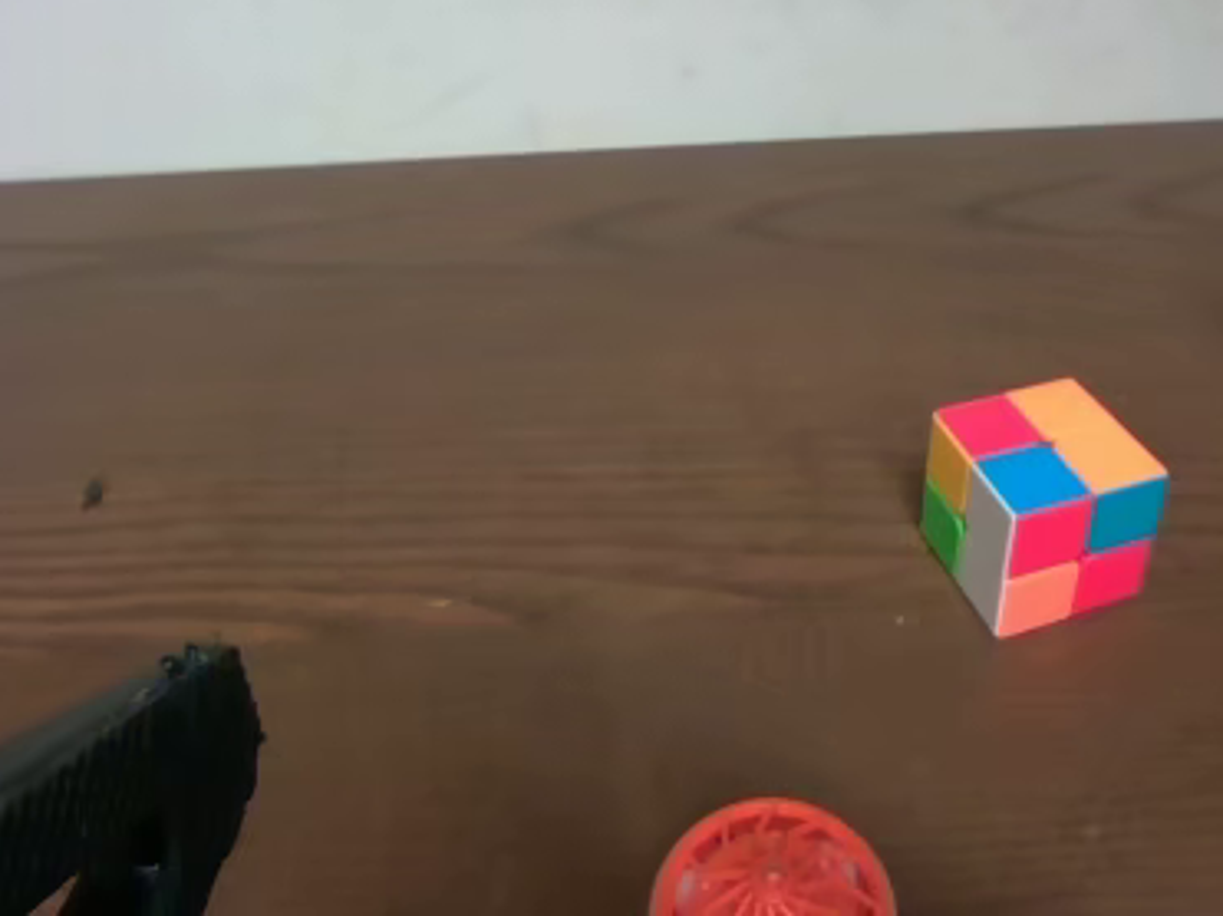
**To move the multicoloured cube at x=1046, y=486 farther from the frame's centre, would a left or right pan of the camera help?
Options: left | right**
left

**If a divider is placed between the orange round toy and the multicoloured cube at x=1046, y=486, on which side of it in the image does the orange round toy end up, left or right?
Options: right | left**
left

